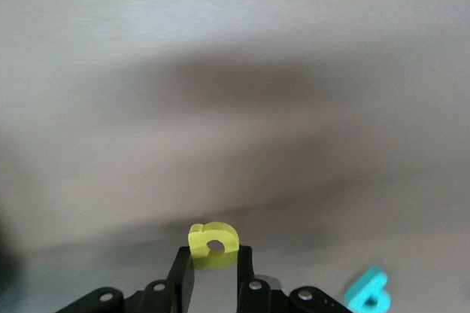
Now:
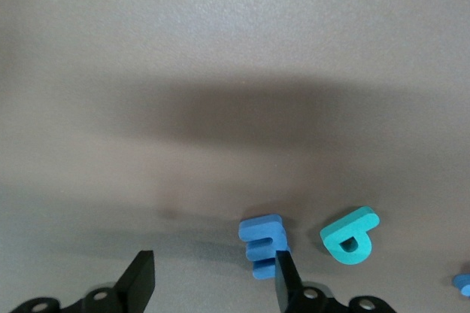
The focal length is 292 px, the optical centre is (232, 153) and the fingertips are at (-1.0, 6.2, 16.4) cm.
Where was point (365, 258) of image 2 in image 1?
out of view
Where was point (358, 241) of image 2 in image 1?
[377, 298]
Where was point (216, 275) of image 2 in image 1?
out of view
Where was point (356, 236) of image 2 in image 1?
[374, 293]
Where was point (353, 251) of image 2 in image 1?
[376, 308]
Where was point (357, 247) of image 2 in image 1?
[377, 304]
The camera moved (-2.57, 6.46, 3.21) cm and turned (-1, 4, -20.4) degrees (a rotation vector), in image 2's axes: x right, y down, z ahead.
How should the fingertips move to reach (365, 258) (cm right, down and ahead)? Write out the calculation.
In image 1: out of view, so can't triangulate
Estimated depth ≈ 15.5 cm
Right of the camera = (x - centre x) · depth / focal length = (365 - 232) · 15.5 / 292 = 7.1 cm
Down from the camera = (y - centre y) · depth / focal length = (258 - 153) · 15.5 / 292 = 5.6 cm
Offset = (right, down, depth) - fingertips = (7.1, 5.6, 15.5) - (-1.0, 6.2, 16.4) = (8.1, -0.6, -0.9) cm
Is that point where the fingertips would close? no
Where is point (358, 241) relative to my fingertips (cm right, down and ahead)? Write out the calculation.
In image 1: (377, 298)
Lens distortion: small
Corrected for the turn = (377, 298) rotated by (1, -4, 20.4) degrees = (296, 325)
Parallax in y = 325 - 241 = 84 px
Pixels from centre = 325 - 153 = 172 px
Depth = (focal length · move down - pixels from centre · move ahead) / parallax = (292 · 6.46 - 172 · 3.21) / 84 = (1886.32 - 552.12) / 84 = 1334.2 / 84 = 15.9 cm
Right of the camera = (x - centre x) · depth / focal length = (358 - 232) · 15.9 / 292 = 6.9 cm
Down from the camera = (y - centre y) · depth / focal length = (241 - 153) · 15.9 / 292 = 4.8 cm
Offset = (right, down, depth) - fingertips = (6.9, 4.8, 15.9) - (-1.0, 6.2, 16.4) = (7.9, -1.4, -0.5) cm
Is that point where the fingertips would close? no
